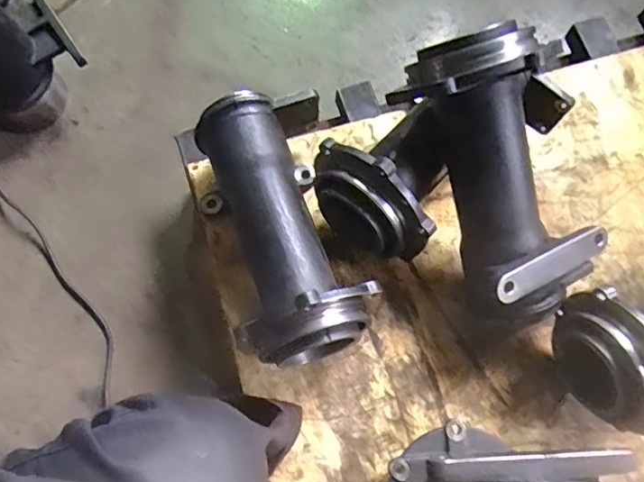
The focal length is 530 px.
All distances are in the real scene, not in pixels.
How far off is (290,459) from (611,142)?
1.907 ft

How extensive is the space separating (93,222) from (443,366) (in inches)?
22.05

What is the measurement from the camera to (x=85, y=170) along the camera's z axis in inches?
32.01

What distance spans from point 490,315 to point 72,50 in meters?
0.700

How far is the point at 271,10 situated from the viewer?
0.892m

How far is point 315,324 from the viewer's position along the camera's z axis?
19.95 inches

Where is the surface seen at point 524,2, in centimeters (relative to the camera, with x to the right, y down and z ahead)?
(34.0, -40.1, 93.7)

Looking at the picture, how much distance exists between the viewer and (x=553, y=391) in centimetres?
63.5

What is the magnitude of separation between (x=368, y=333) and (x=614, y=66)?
49.5 cm

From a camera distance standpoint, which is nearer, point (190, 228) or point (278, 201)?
point (278, 201)

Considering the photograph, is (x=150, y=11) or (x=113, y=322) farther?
(x=150, y=11)

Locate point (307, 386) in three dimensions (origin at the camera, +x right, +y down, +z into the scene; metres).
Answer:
(-0.018, 0.178, 0.632)

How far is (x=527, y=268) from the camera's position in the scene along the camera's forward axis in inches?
20.81

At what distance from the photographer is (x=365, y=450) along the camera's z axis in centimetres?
61.0

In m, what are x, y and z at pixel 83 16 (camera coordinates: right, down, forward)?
(-0.388, -0.363, 0.875)

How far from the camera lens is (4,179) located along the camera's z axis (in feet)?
2.644

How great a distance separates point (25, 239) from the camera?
79.8cm

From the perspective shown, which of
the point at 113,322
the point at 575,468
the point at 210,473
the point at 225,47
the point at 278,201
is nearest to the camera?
the point at 210,473

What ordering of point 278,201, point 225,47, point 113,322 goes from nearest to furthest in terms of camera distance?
point 278,201
point 113,322
point 225,47

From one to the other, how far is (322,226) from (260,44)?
14.84 inches

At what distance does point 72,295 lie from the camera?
79.4cm

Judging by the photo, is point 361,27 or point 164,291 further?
point 361,27

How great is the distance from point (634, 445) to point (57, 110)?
917 millimetres
